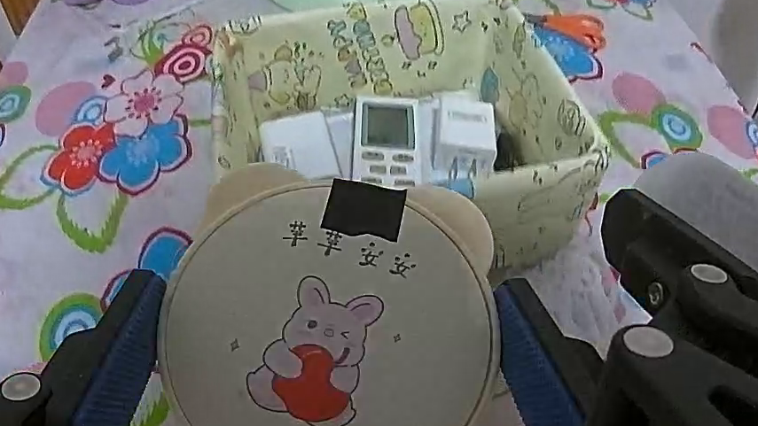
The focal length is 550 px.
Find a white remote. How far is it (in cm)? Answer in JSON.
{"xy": [390, 146], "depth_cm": 34.9}
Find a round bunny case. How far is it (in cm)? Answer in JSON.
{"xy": [326, 362], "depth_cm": 10.4}
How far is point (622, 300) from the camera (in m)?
0.292
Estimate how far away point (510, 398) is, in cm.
26.2
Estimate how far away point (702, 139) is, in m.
0.375
